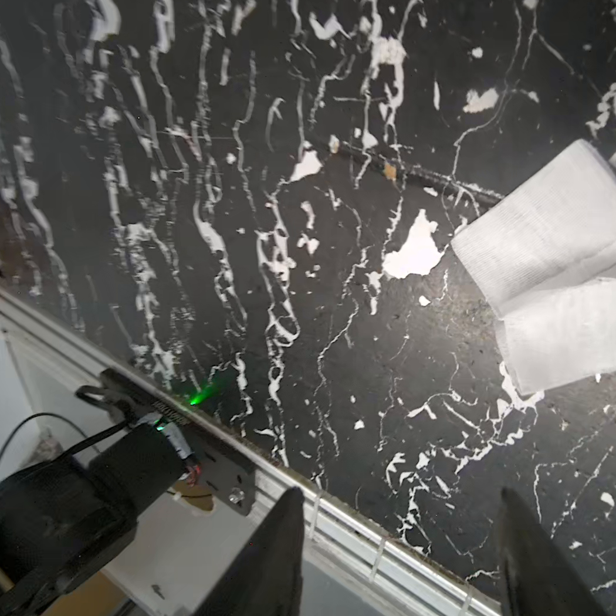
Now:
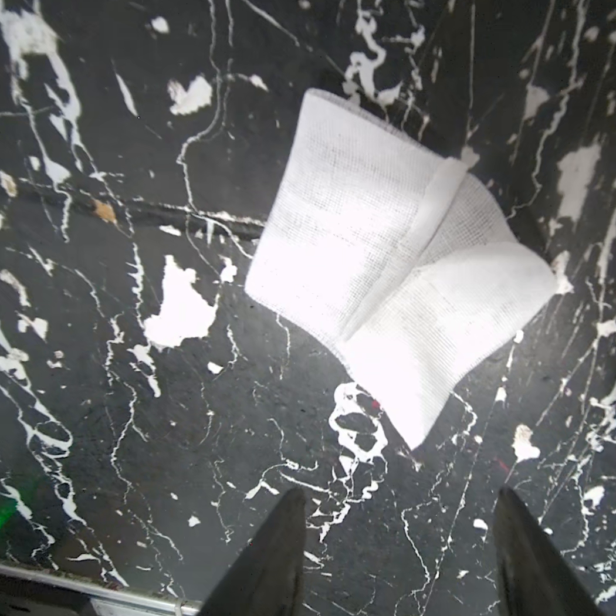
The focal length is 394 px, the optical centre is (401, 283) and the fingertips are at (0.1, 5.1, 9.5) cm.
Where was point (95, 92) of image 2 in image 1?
[416, 91]
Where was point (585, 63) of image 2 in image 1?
out of view
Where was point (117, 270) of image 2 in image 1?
[381, 214]
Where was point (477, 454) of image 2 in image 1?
out of view
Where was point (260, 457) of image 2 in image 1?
[432, 383]
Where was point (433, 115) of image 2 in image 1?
out of view
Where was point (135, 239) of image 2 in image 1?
[403, 194]
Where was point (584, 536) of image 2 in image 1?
out of view
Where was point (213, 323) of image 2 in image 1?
[436, 266]
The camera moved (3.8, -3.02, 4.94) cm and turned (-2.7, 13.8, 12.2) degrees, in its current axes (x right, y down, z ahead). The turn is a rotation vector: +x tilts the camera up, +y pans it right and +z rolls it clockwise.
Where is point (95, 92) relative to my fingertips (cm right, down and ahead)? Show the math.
Match in image 1: (416, 91)
Lens distortion: small
Corrected for the turn = (416, 91) rotated by (2.7, -13.8, -12.2) degrees = (274, 72)
Parallax in x = 274 − 95 = 179 px
Pixels from centre = 274 − 401 = -127 px
Depth = (focal length × move right − pixels from centre × move ahead) ÷ parallax = (394 × 3.8 − (-127) × 4.94) ÷ 179 = (1497.2 − (-627.38)) ÷ 179 = 2124.58 ÷ 179 = 11.9 cm
Right of the camera ≈ -9.3 cm
Down from the camera ≈ -5.4 cm
From the fingertips = (right, down, depth) − fingertips = (-9.3, -5.4, 11.9) − (0.1, 5.1, 9.5) = (-9.4, -10.5, 2.4) cm
Would closing now pinch that exact spot? no
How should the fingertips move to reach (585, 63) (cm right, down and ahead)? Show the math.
Match in image 1: out of view, so can't triangulate
Estimated depth ≈ 10.0 cm
Right of the camera ≈ 4.7 cm
Down from the camera ≈ -5.2 cm
From the fingertips = (right, down, depth) − fingertips = (4.7, -5.2, 10.0) − (0.1, 5.1, 9.5) = (4.6, -10.3, 0.5) cm
Would closing now pinch that exact spot? no
